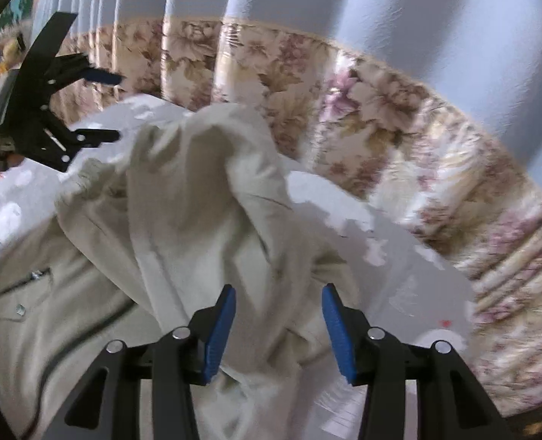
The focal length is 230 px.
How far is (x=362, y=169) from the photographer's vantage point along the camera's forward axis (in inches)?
19.48

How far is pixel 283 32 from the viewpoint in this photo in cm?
35.0

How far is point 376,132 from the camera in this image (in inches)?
16.17

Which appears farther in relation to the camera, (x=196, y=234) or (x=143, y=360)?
(x=196, y=234)

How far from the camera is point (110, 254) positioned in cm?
20.8

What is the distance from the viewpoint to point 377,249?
13.67 inches

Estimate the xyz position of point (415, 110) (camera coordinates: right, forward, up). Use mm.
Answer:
(275, 351, 212)

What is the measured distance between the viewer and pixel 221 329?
0.280ft

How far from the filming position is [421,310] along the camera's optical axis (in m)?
0.29

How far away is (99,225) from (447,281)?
1.814 feet

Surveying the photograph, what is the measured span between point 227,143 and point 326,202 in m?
0.26

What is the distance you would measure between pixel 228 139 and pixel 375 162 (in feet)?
1.33

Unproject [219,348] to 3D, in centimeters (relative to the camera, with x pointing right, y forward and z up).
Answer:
(-2.0, 7.9, -4.9)

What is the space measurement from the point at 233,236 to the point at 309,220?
19.5 centimetres

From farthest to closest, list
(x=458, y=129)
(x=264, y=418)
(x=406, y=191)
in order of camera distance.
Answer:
(x=406, y=191) > (x=458, y=129) > (x=264, y=418)

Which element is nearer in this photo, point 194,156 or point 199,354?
point 199,354

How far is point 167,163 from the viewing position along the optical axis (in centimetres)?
21.2

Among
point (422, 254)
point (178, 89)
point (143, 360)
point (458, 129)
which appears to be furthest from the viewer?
point (178, 89)

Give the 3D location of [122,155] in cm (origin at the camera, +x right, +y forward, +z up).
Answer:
(-28.9, 37.7, 12.6)

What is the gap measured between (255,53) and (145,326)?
0.48 metres

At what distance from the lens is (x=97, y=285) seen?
200mm

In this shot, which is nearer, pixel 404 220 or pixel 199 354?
pixel 199 354

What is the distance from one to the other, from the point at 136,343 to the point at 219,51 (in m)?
0.51
